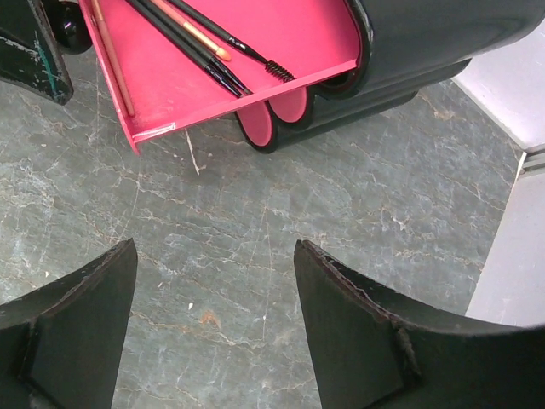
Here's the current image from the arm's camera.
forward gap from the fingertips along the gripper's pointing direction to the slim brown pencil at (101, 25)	15.3 centimetres
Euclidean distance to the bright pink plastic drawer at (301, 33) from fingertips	17.6 centimetres
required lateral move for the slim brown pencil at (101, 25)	left
